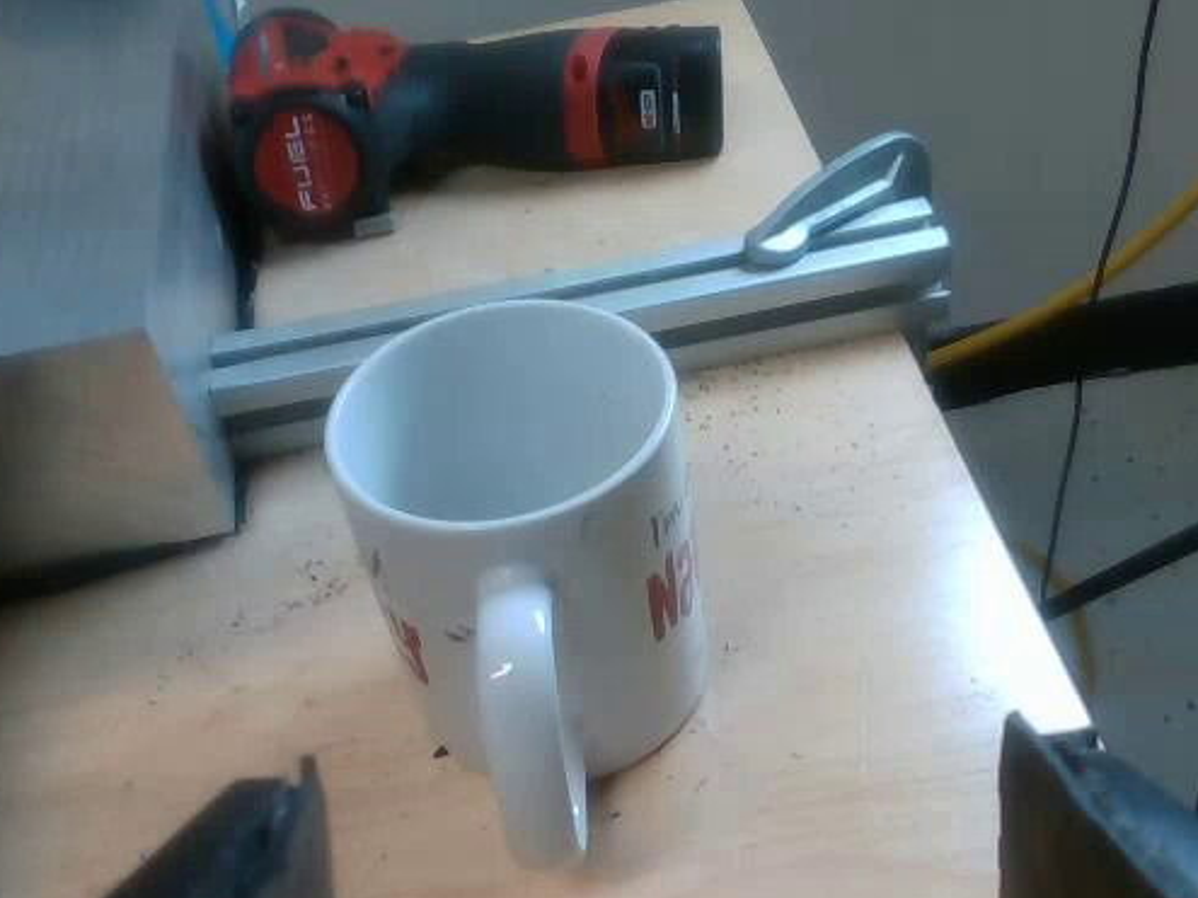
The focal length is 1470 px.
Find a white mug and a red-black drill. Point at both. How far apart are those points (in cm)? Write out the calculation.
White mug: at (526, 540), depth ≈ 31.1 cm
Red-black drill: at (453, 105), depth ≈ 56.5 cm
Offset across the image ≈ 17.7 cm
Depth offset = 56.5 - 31.1 = 25.4 cm
Distance = √(offset across the image² + depth offset²) = √(17.7² + 25.4²) = 31.0 cm
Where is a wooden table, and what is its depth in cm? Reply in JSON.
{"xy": [865, 758], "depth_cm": 37.2}
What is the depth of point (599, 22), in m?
0.665
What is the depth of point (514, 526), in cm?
30.9
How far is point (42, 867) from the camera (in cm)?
37.9
